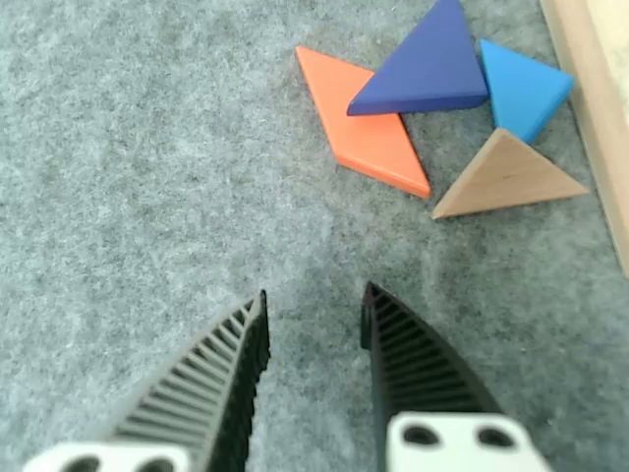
Of the spot at (610, 296) and the spot at (174, 145), the one in front from the camera's view is the spot at (610, 296).
The distance from the spot at (174, 145) to the spot at (58, 310) is 68mm.
The estimated depth of the spot at (446, 22) from the camera is 141mm.
Measured point to point, the spot at (610, 296) and the spot at (402, 88) are 88mm apart.
The spot at (162, 214) lies at roughly 153mm from the camera.
Relative to the camera, the spot at (402, 88) sits at a depth of 143mm.
